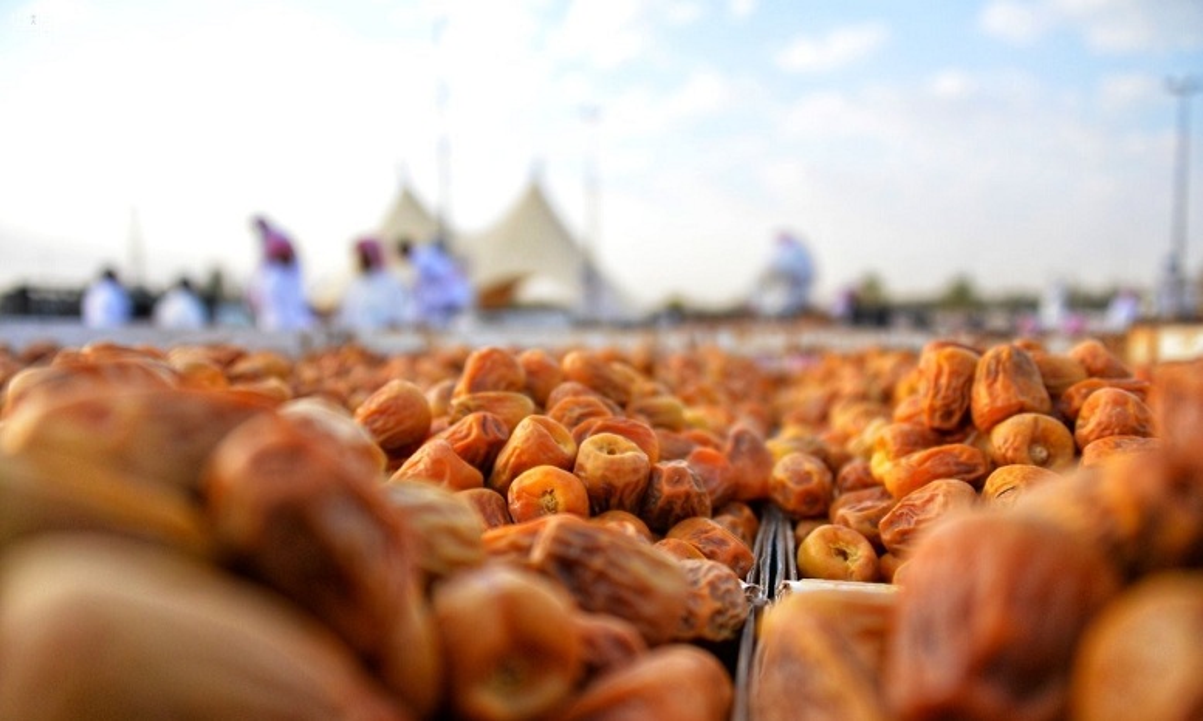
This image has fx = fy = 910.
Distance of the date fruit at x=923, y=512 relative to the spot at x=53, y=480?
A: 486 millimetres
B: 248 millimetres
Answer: B
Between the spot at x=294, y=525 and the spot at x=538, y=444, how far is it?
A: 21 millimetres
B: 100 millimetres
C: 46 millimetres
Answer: B
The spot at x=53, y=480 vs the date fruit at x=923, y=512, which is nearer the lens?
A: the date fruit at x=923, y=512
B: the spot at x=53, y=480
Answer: B
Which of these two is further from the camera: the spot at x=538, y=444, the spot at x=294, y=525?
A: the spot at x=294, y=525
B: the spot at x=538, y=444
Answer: B
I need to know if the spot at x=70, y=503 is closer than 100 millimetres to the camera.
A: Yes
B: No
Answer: B
